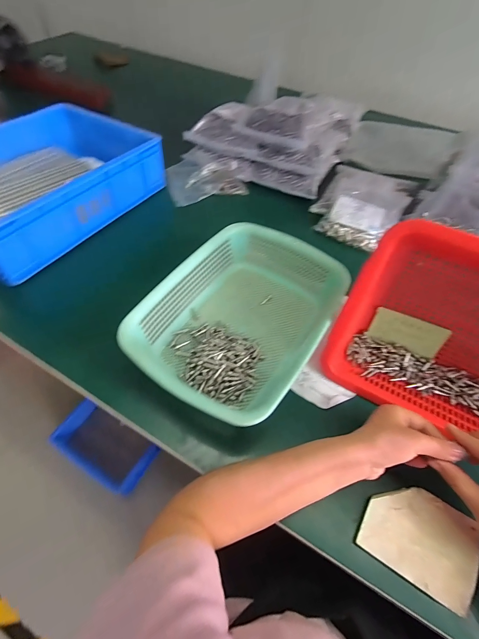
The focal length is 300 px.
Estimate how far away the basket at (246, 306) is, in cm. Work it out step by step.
Opposite edges: (290, 235), (180, 400)
Physical size ~ 29.7 cm
Apparent size = sqrt((290 - 180)**2 + (400 - 235)**2) = 198 px
Depth = focal length * physical size / apparent size = 300 * 29.7 / 198 = 45.0 cm
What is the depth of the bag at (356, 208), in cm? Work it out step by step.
Opposite edges: (320, 195), (399, 221)
Physical size ~ 18.6 cm
Apparent size = sqrt((399 - 320)**2 + (221 - 195)**2) = 83 px
Depth = focal length * physical size / apparent size = 300 * 18.6 / 83 = 67.2 cm
